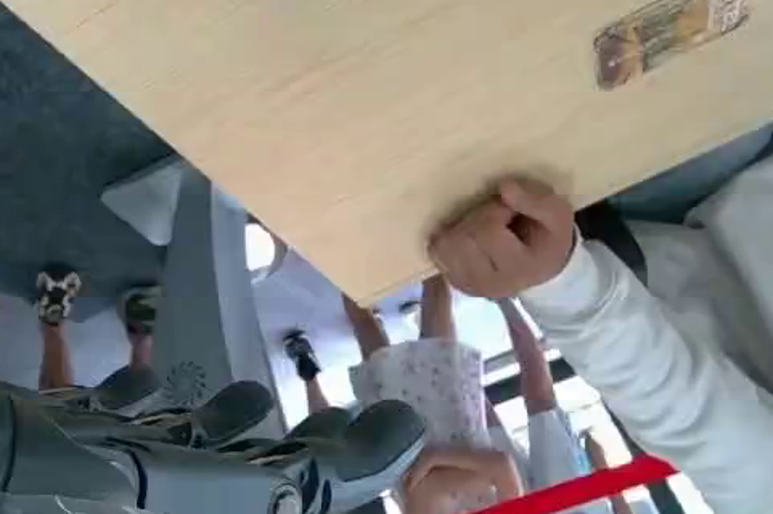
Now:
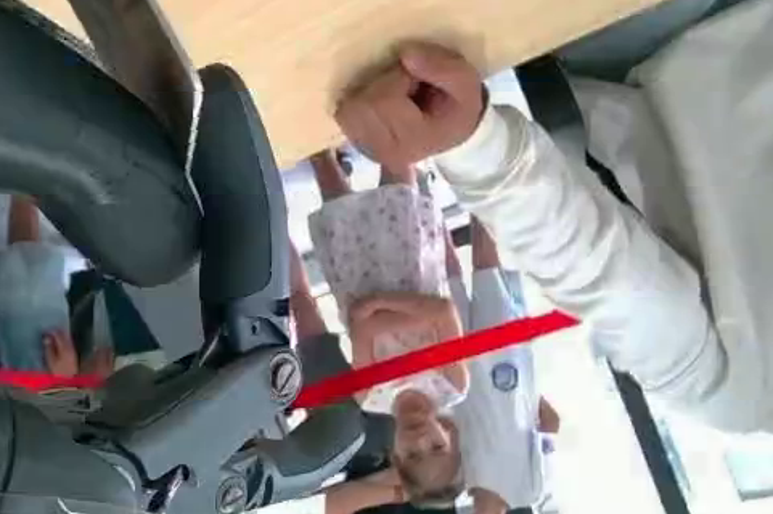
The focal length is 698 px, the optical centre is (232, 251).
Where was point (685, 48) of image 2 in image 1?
[744, 189]
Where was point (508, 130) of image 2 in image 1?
[597, 265]
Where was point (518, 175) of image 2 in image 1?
[610, 310]
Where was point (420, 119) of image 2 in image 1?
[520, 250]
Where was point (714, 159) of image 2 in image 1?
out of view
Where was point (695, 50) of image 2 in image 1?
[754, 191]
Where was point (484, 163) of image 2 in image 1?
[575, 297]
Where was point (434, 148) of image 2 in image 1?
[533, 280]
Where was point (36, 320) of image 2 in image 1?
hidden
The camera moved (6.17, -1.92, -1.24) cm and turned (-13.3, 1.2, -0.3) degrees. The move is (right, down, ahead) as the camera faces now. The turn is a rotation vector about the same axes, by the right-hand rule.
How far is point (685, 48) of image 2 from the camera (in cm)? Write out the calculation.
Same point in image 1: (744, 189)
Lens distortion: small
Without the rotation = (744, 189) rotated by (13.3, -1.2, 0.3) degrees = (747, 24)
Parallax in x = 747 - 685 = 62 px
Pixels from centre = 747 - 232 = 515 px
Depth = (focal length · move right - pixels from centre · move ahead) / parallax = (698 · 6.17 - 515 · (-1.24)) / 62 = (4306.66 - (-638.6)) / 62 = 4945.26 / 62 = 79.8 cm
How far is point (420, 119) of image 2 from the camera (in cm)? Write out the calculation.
Same point in image 1: (520, 250)
Lens distortion: small
Without the rotation = (520, 250) rotated by (13.3, -1.2, 0.3) degrees = (511, 87)
Parallax in x = 511 - 420 = 91 px
Pixels from centre = 511 - 232 = 279 px
Depth = (focal length · move right - pixels from centre · move ahead) / parallax = (698 · 6.17 - 279 · (-1.24)) / 91 = (4306.66 - (-345.96)) / 91 = 4652.62 / 91 = 51.1 cm
